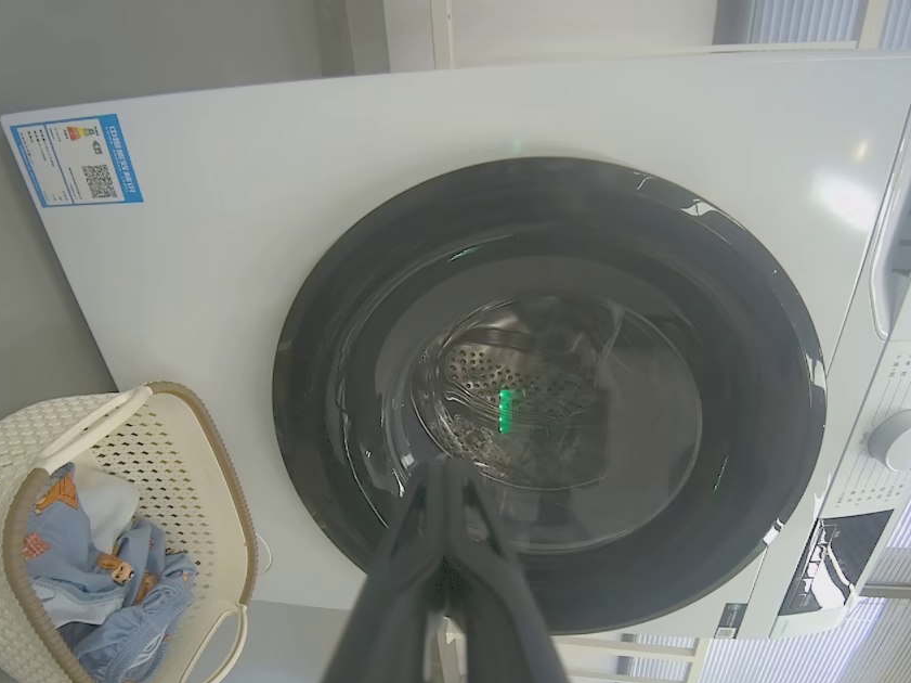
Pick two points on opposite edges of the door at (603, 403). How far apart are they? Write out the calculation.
Real span: about 43.7 cm
Opposite edges: (292, 303), (809, 470)
Span in pixels = sqrt((809 - 292)^2 + (470 - 303)^2) = 543 px
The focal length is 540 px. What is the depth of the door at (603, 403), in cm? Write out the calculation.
Depth = focal length * real span / span in pixels = 540 * 43.7 / 543 = 43.5 cm
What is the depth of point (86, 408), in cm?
41.8
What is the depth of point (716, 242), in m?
0.358
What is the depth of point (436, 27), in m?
0.908
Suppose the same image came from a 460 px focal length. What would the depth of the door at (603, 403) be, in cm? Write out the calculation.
Depth = focal length * real span / span in pixels = 460 * 43.7 / 543 = 37.0 cm
